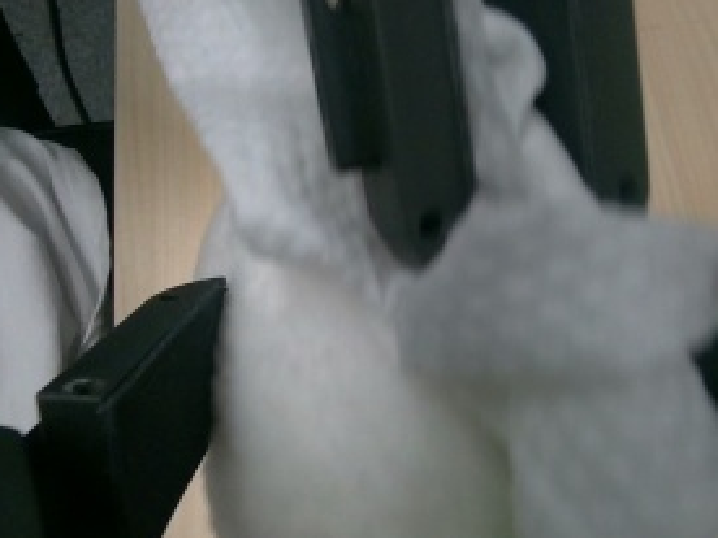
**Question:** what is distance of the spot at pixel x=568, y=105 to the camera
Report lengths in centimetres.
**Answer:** Approximately 6.6 centimetres

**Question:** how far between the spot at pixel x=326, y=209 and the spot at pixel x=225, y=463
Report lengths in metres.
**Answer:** Approximately 0.040 metres

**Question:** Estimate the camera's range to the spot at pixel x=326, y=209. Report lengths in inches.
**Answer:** Approximately 3.1 inches

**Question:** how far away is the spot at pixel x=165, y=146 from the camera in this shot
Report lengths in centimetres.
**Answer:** Approximately 32.3 centimetres

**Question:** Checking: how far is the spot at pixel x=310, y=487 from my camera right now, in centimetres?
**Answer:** Approximately 8.7 centimetres

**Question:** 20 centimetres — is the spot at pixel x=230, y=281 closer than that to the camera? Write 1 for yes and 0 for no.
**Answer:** 1

